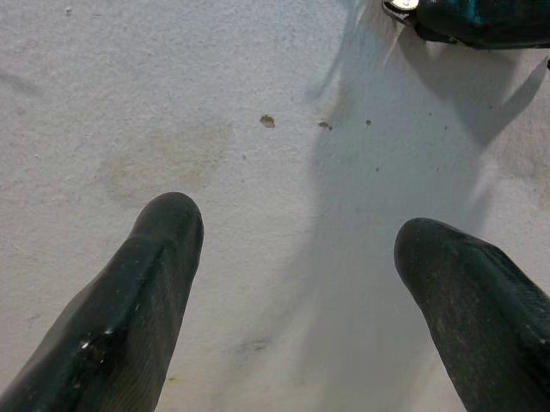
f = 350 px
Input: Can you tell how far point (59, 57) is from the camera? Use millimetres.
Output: About 165 millimetres.
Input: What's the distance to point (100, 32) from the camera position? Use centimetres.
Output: About 16.2 centimetres.
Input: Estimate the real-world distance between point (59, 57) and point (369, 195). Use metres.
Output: About 0.192 metres.
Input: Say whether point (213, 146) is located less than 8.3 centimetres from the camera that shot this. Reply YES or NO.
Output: NO.
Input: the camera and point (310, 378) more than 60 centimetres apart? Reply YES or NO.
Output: NO.
